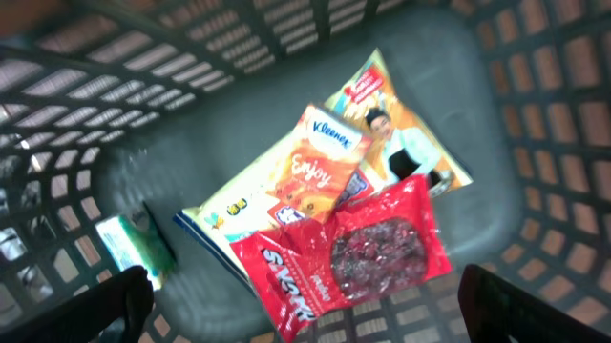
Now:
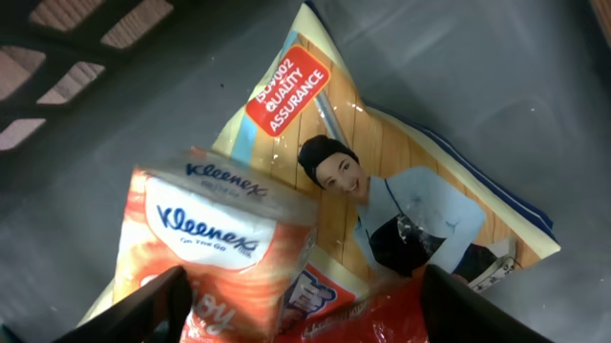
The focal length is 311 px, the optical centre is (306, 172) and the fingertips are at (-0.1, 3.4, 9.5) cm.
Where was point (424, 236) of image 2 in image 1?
[413, 161]
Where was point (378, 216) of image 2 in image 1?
[394, 147]
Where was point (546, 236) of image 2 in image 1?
[466, 173]
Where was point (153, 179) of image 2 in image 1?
[316, 110]
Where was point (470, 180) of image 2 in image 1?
[436, 140]
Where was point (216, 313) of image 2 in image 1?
[322, 177]
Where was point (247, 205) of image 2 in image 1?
[349, 127]
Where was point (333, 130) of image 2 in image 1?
[382, 106]
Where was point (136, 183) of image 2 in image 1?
[307, 111]
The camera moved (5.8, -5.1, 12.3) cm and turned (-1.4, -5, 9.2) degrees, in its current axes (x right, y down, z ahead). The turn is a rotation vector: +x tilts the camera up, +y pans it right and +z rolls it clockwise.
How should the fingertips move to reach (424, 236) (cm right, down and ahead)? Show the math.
Match in image 1: (413, 161)
Lens distortion: small
With the camera's turn undone = (413, 161) rotated by (1.4, 5, -9.2) degrees = (441, 133)
Disparity in y = 133 − 236 = -103 px
Pixels from centre = 133 − 172 = -39 px
Depth = (focal length × move down − pixels from centre × move ahead) ÷ disparity = (311 × (-5.1) − (-39) × 12.3) ÷ (-103) = (-1586.1 − (-479.7)) ÷ (-103) = -1106.4 ÷ (-103) = 10.7 cm
Right of the camera = (x − centre x) × depth ÷ focal length = (424 − 306) × 10.7 ÷ 311 = 4.1 cm
Down from the camera = (y − centre y) × depth ÷ focal length = (236 − 172) × 10.7 ÷ 311 = 2.2 cm
From the fingertips = (right, down, depth) − fingertips = (4.1, 2.2, 10.7) − (-0.1, 3.4, 9.5) = (4.2, -1.2, 1.2) cm
Between the fingers? no
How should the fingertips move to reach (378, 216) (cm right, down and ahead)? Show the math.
Match in image 1: (394, 147)
Lens distortion: small
With the camera's turn undone = (394, 147) rotated by (1.4, 5, -9.2) degrees = (418, 122)
Disparity in y = 122 − 216 = -94 px
Pixels from centre = 122 − 172 = -50 px
Depth = (focal length × move down − pixels from centre × move ahead) ÷ disparity = (311 × (-5.1) − (-50) × 12.3) ÷ (-94) = (-1586.1 − (-615)) ÷ (-94) = -971.1 ÷ (-94) = 10.3 cm
Right of the camera = (x − centre x) × depth ÷ focal length = (378 − 306) × 10.3 ÷ 311 = 2.4 cm
Down from the camera = (y − centre y) × depth ÷ focal length = (216 − 172) × 10.3 ÷ 311 = 1.5 cm
From the fingertips = (right, down, depth) − fingertips = (2.4, 1.5, 10.3) − (-0.1, 3.4, 9.5) = (2.5, -1.9, 0.8) cm
Between the fingers? no
